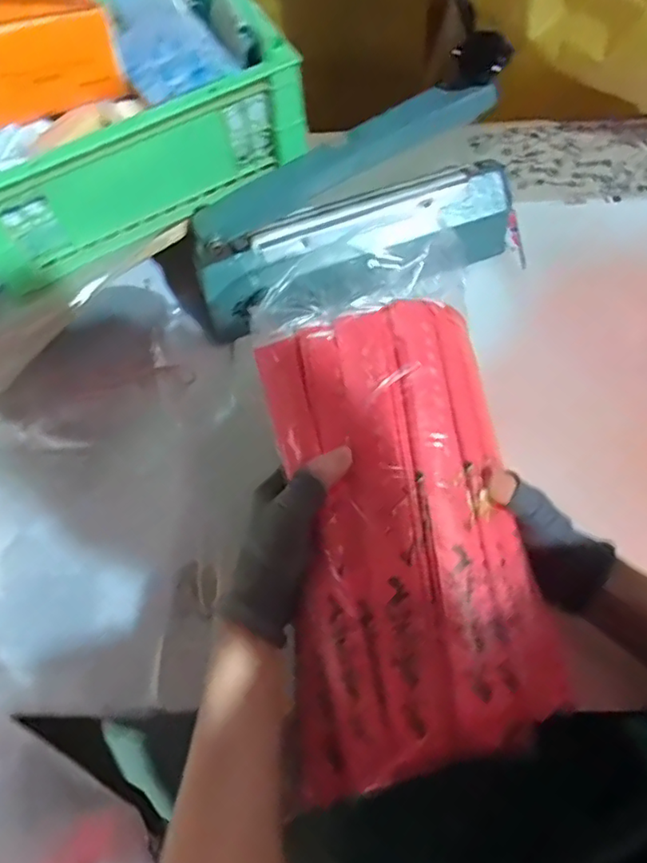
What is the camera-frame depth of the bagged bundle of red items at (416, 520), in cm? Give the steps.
Opposite edges: (389, 219), (444, 766)
True span across the line of sight: about 35.4 cm
Span in pixels = sqrt((444 - 389)^2 + (766 - 219)^2) = 550 px
Focal length: about 580 px
Depth = focal length * true span / span in pixels = 580 * 35.4 / 550 = 37.3 cm
